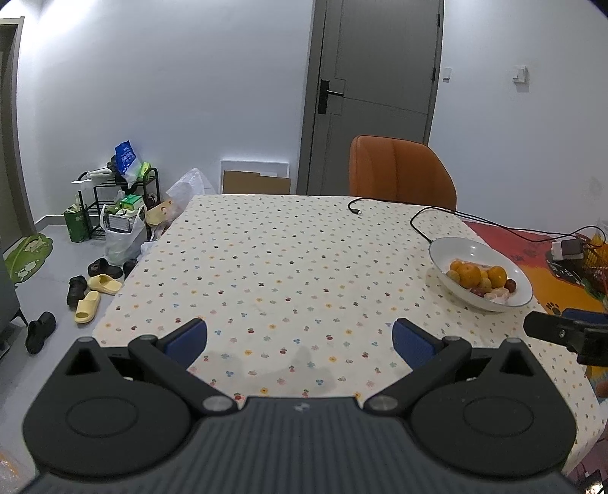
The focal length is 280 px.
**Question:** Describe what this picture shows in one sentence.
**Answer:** A robot's black gripper parts are in front of a table with a patterned cloth, a white dish of fruit and a dark cable, with a brown chair, a grey door, and shoes and a rack in the background.

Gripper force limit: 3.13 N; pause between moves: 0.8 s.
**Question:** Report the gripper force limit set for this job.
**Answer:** The gripper force limit is 3.13 N.

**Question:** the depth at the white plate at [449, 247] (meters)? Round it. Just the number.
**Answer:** 0.48

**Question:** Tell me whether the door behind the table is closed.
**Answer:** Yes, it is closed.

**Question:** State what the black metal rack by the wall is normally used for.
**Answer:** It is normally used for storing and holding household items.

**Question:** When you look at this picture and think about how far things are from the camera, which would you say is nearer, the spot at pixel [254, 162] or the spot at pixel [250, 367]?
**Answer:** spot at pixel [250, 367]

